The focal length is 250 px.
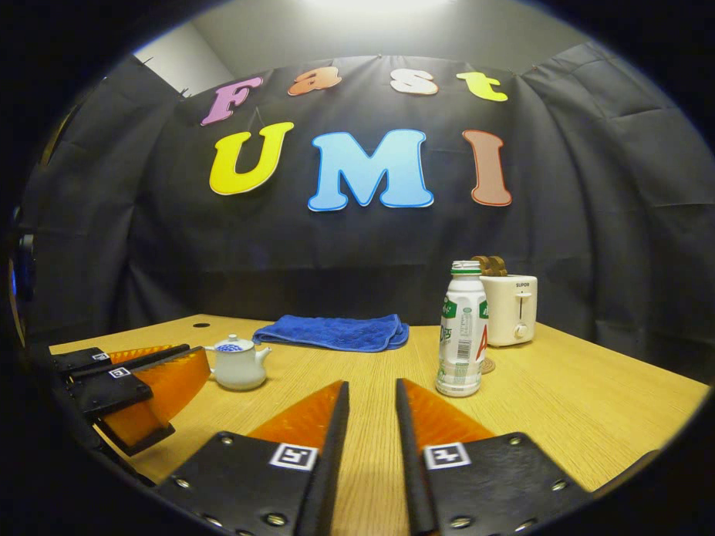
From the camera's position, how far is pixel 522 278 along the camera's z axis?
1.423 feet

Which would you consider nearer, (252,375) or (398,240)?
(252,375)

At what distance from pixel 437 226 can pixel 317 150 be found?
0.463 meters

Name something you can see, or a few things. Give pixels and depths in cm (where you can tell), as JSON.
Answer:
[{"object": "teapot", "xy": [237, 364], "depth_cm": 28.1}, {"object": "tabletop", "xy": [572, 401]}, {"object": "small round coaster", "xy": [487, 365], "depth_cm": 34.9}, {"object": "folded blue towel", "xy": [332, 333], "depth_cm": 52.8}, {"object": "water bottle", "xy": [462, 330]}, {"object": "toaster", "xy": [514, 297], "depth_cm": 42.5}]

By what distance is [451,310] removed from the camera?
0.914 ft

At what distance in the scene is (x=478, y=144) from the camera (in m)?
0.670

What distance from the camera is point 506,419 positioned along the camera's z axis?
0.626 ft

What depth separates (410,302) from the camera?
0.690m

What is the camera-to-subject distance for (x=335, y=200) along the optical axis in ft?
2.248

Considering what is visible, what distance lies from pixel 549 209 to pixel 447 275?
1.576 ft

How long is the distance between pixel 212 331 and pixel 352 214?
54.6cm

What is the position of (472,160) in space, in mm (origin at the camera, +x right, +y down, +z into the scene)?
(370, -405, 670)

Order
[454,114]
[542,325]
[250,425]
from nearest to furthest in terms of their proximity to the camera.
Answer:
[250,425] < [542,325] < [454,114]

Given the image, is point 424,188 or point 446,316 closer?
point 446,316

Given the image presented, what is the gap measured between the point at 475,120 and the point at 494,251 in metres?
0.563

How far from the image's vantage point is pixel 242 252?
720mm

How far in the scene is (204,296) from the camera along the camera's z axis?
733mm

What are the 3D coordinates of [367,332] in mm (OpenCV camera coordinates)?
(22, 164, 536)
